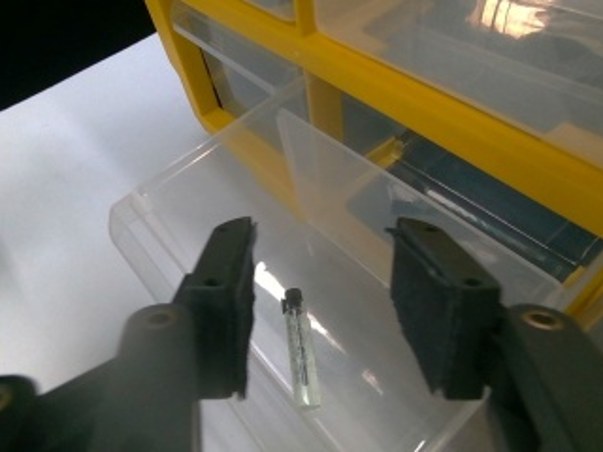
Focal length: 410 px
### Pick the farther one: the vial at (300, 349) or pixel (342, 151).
the vial at (300, 349)

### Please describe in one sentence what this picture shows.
A dark two-fingered gripper is positioned above an open transparent drawer of a yellow-framed storage unit, with a slender clear object with a dark tip lying inside the drawer.

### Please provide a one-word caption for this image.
Robotics

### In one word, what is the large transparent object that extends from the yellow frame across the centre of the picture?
Drawer

